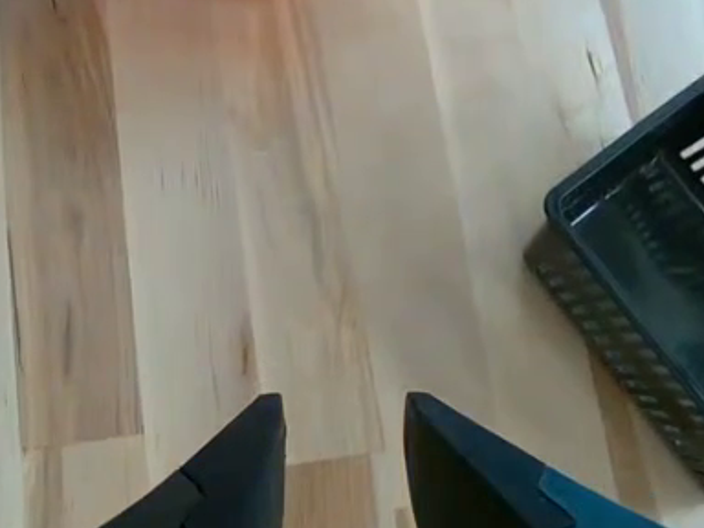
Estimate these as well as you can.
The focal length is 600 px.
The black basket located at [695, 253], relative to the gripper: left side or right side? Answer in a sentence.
Measured against the claw, the black basket located at [695, 253] lies right.
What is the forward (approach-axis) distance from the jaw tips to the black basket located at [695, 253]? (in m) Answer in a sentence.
Ignoring sideways offset, the black basket located at [695, 253] is ahead of the fingertips along the gripper's axis by 0.157m.
